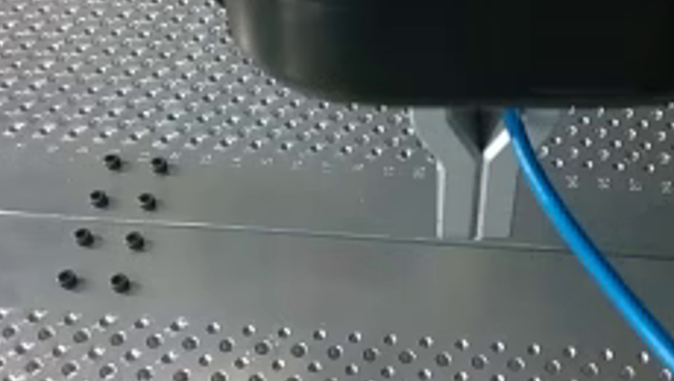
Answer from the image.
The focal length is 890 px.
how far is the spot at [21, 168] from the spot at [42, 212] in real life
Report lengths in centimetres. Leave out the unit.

4

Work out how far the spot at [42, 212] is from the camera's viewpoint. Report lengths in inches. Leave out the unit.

22

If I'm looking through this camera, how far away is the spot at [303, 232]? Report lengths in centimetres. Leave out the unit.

55

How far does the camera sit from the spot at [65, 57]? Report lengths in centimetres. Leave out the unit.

66

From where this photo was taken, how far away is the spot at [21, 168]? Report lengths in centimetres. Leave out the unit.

59

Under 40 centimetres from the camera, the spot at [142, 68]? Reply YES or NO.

NO.

